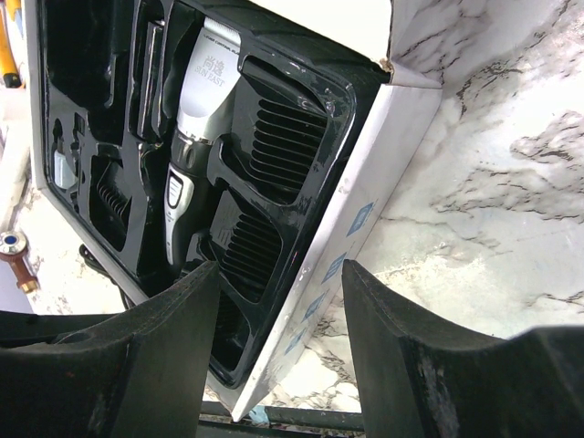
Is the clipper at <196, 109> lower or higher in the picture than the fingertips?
Higher.
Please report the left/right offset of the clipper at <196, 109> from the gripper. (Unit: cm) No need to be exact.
4 cm left.
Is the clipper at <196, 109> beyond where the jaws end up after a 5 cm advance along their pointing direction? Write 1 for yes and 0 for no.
1
